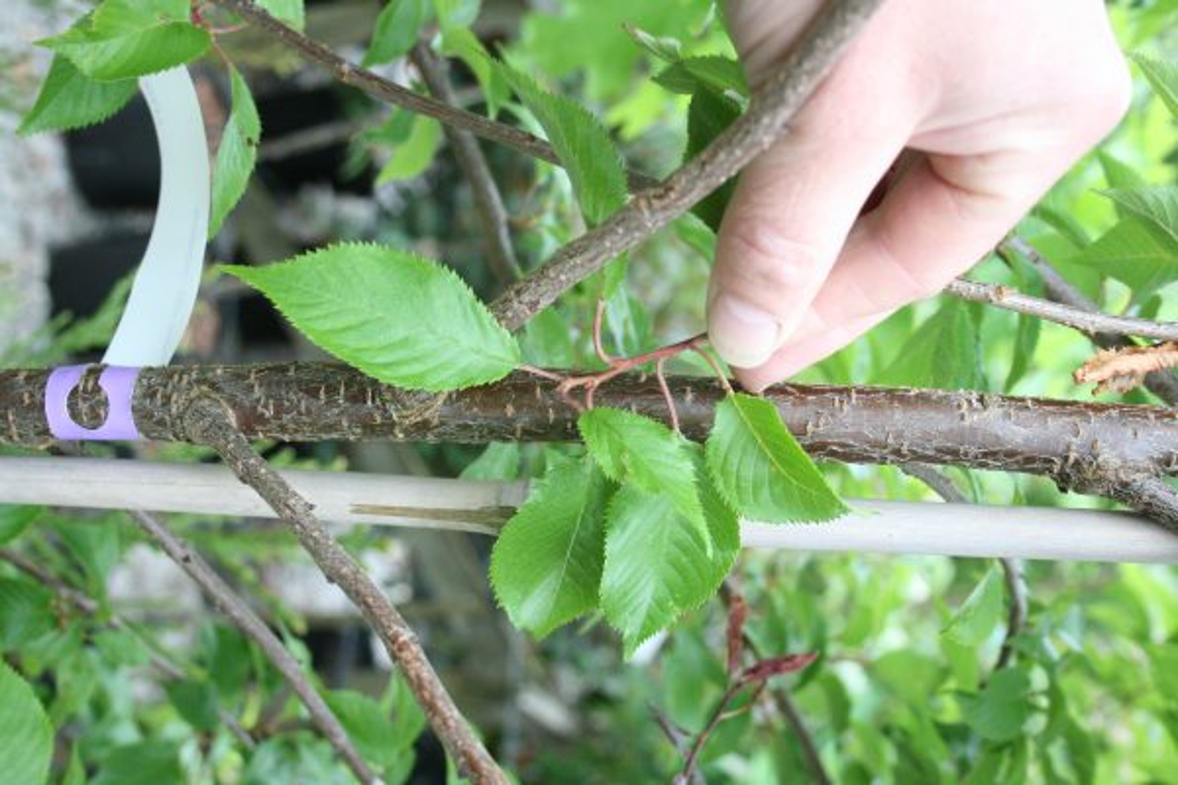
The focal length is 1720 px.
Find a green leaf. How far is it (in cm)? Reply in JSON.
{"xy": [389, 314], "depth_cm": 34.8}
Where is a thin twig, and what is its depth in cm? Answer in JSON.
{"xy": [258, 636], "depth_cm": 45.6}
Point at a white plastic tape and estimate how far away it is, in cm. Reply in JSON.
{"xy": [169, 228], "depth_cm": 41.5}
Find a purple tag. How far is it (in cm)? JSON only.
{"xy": [114, 397], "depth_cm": 39.4}
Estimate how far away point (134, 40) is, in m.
0.383
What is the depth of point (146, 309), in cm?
41.5
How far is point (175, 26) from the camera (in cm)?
38.8
